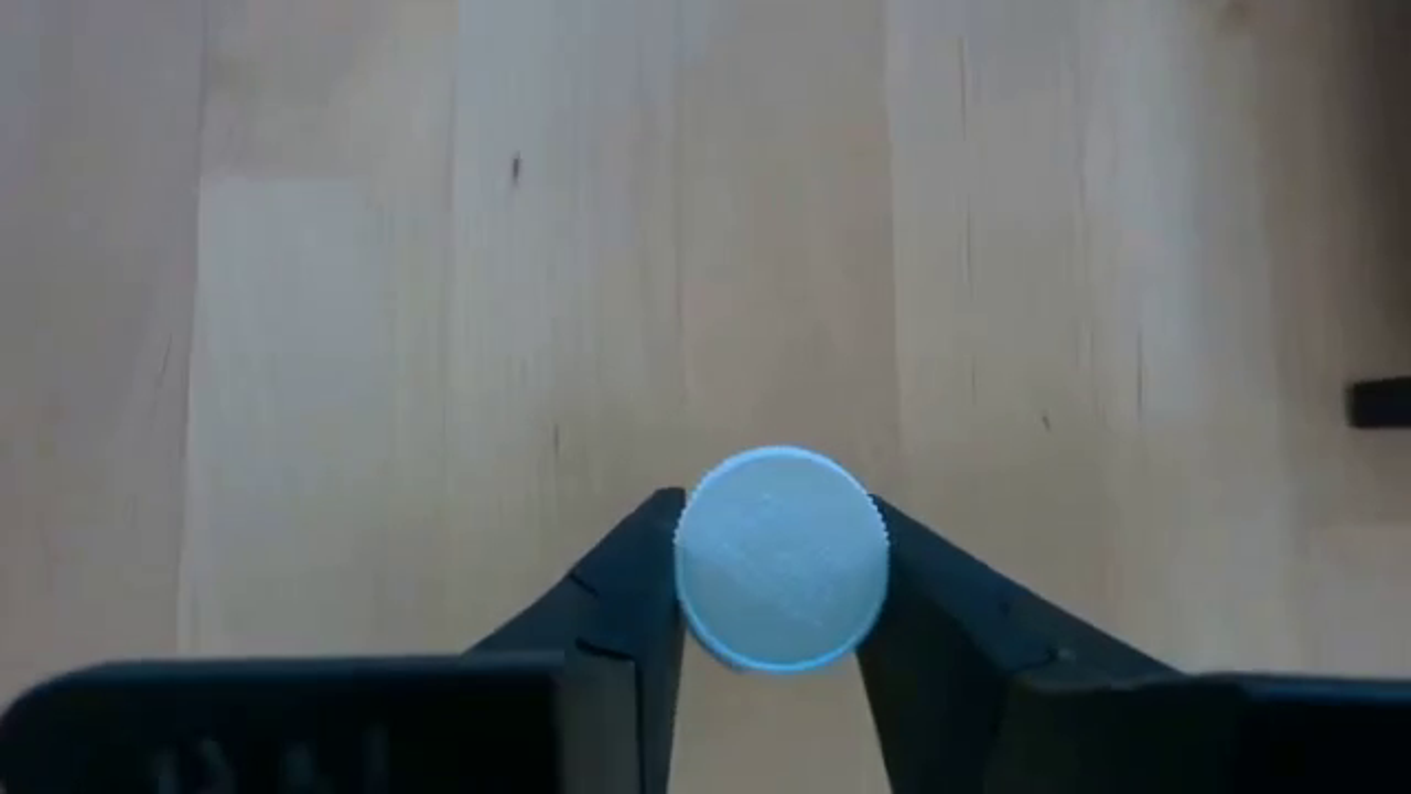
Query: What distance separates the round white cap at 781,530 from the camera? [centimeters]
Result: The depth is 8.5 centimeters.
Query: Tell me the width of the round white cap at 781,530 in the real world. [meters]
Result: It's about 0.025 meters across.
